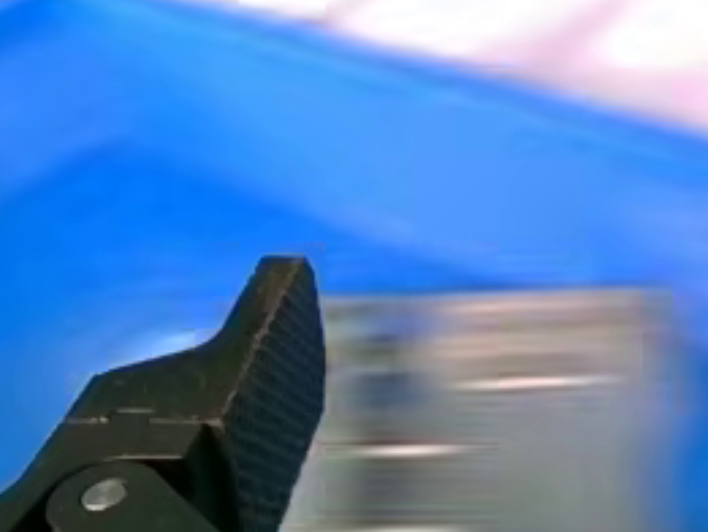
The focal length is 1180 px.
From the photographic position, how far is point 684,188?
32.2 cm

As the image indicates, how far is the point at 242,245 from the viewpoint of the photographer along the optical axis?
0.449 meters

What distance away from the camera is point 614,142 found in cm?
33.1

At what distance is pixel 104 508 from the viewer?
0.367 feet

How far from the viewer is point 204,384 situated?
13.2 centimetres
